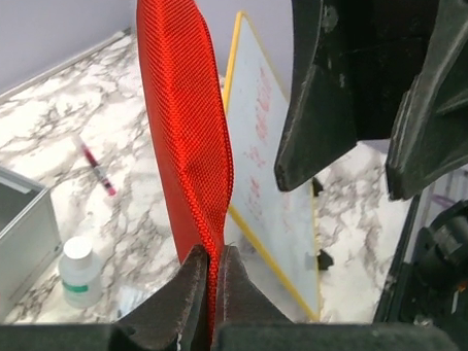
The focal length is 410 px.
### Could you tell me the width of the white bottle? (in millimeters)
Around 43 mm

### Can you tell how far the box at pixel 3,242 is from the camera? (in millimeters)
Around 404 mm

### How far off is the white bottle from whoever took this picture? (in millimeters)
Around 432 mm

